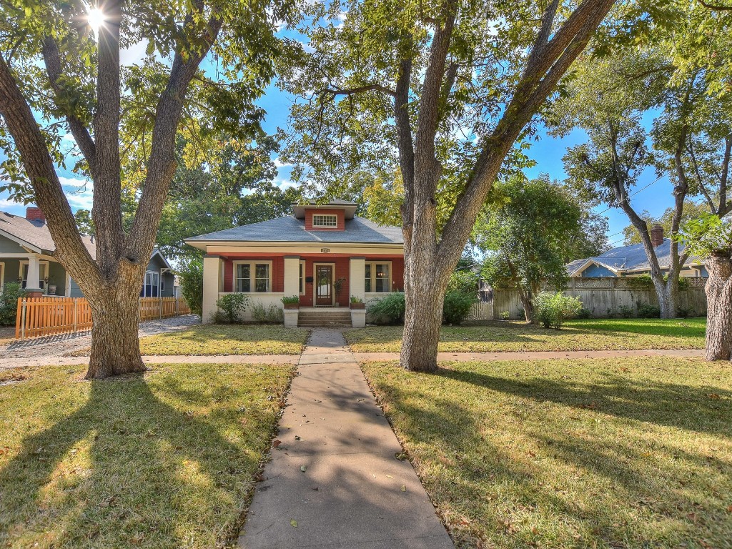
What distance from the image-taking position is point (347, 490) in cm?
263

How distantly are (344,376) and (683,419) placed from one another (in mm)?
4462

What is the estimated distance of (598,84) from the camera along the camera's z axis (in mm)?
15733

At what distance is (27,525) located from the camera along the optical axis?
2.11 metres

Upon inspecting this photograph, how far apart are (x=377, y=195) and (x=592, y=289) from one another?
13.2 metres

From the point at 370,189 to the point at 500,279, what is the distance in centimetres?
673

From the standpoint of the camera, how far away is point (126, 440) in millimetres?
3319

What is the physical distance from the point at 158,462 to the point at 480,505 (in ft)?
8.53

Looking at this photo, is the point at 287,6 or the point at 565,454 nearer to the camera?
the point at 565,454

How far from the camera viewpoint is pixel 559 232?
1426 centimetres

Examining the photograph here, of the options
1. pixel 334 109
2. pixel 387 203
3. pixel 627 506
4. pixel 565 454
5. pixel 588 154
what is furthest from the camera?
pixel 588 154

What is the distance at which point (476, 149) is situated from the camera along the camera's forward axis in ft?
22.3

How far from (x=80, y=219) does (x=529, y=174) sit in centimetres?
2955

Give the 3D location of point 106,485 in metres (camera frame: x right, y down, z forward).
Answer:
(-1.94, 1.57, 2.55)

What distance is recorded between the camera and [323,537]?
2.11m

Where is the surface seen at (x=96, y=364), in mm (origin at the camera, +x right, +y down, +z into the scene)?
(-4493, 1499, 5669)

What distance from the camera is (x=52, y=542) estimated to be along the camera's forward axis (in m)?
1.96

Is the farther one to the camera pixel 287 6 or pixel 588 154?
pixel 588 154

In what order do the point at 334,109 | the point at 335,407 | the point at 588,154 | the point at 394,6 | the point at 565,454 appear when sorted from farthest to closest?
the point at 588,154
the point at 334,109
the point at 394,6
the point at 335,407
the point at 565,454

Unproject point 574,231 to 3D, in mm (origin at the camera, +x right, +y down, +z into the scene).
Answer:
(8793, -1810, 15157)

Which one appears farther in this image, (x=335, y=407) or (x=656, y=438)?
(x=335, y=407)

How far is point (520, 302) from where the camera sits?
1727cm

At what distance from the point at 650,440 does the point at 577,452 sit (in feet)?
2.94
